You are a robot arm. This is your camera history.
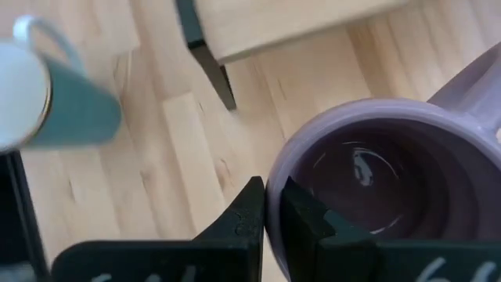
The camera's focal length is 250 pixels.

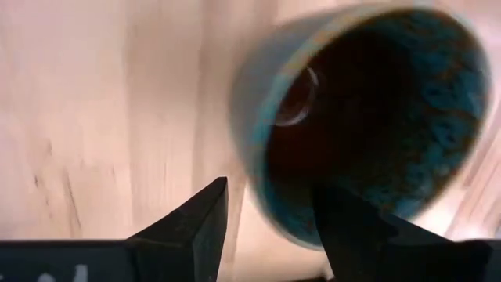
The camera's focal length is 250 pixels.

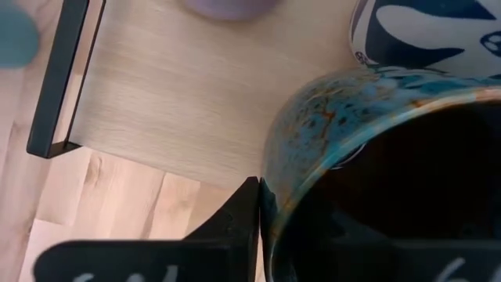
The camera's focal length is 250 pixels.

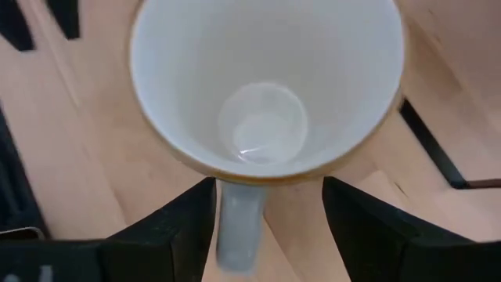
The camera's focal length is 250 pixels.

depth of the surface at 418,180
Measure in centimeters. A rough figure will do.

18

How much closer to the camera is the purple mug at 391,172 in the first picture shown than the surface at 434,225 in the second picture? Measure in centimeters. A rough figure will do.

18

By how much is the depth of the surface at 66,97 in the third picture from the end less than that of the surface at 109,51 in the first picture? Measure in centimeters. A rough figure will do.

17

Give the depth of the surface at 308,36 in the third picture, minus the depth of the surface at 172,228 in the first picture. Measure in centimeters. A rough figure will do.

-13

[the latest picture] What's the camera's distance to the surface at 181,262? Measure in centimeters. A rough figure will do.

6

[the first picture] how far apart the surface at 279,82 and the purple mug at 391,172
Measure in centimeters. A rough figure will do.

21

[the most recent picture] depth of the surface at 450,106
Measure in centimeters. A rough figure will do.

19

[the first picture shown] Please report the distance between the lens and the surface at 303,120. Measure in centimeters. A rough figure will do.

31

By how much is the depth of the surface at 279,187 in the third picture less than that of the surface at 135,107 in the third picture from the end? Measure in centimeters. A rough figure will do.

9

